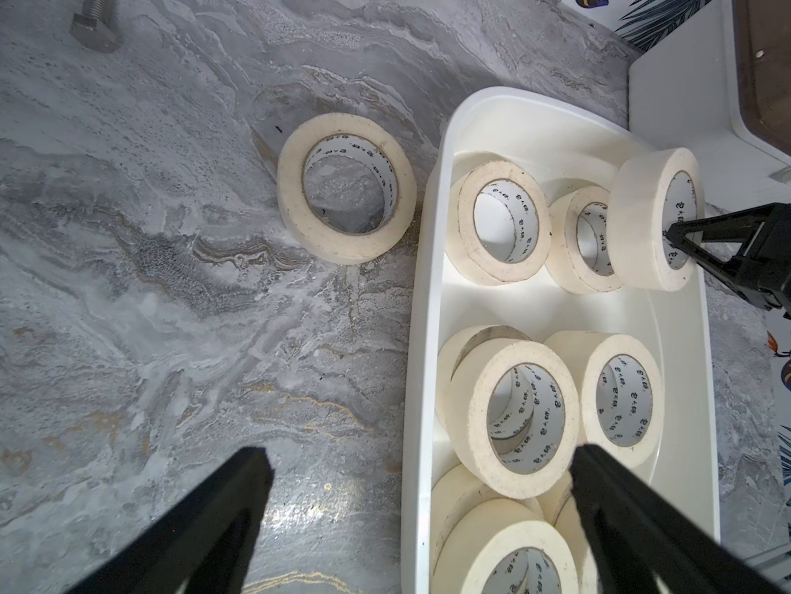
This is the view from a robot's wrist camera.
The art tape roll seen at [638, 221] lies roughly 0.299 meters from the fingertips.
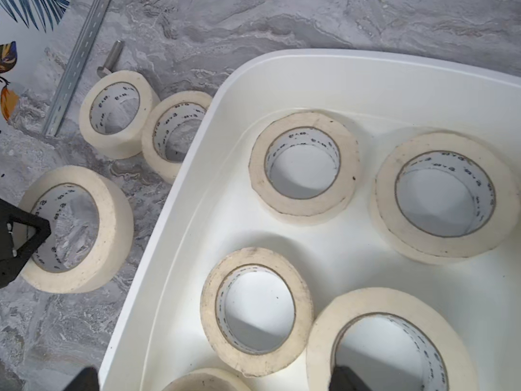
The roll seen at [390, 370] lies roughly 0.282 meters from the fingertips.
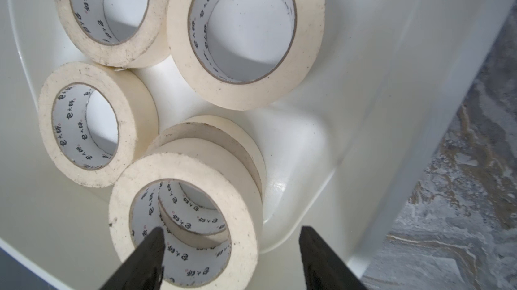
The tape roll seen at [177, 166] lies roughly 0.065 meters from the fingertips.
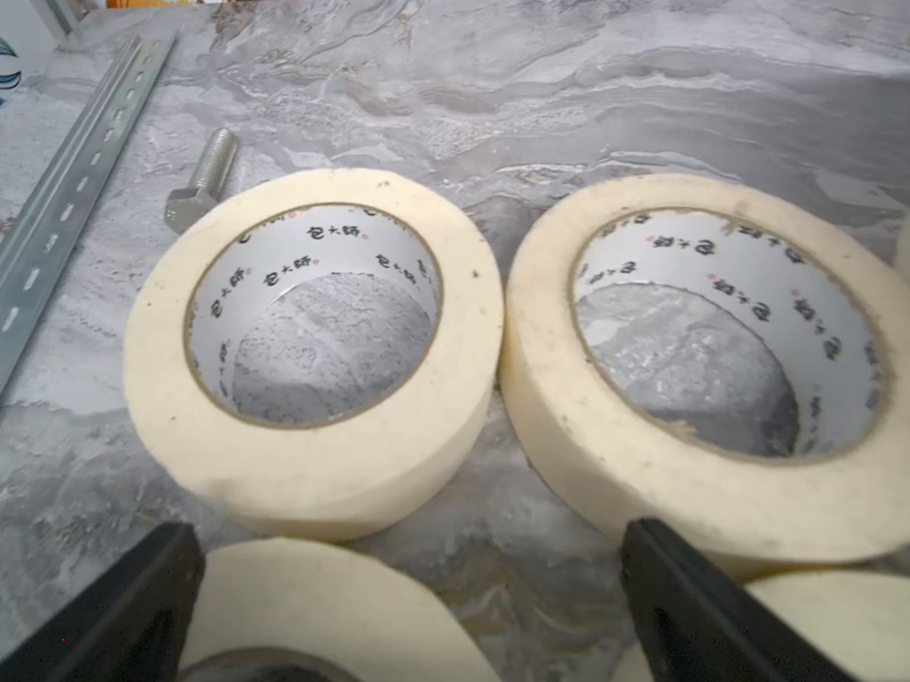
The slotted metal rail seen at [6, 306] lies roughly 0.200 meters from the fingertips.
